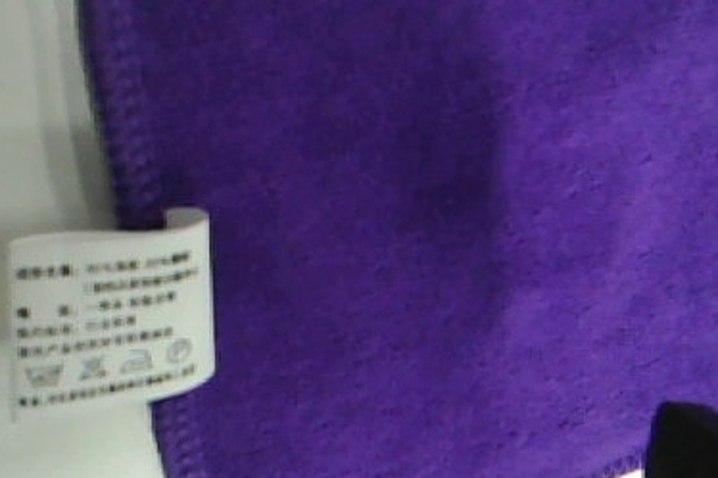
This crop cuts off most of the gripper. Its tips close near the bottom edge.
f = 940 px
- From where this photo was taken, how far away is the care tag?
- about 4.7 inches
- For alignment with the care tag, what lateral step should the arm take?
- left by 0.7 inches
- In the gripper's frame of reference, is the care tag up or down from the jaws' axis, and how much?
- up by 0.8 inches
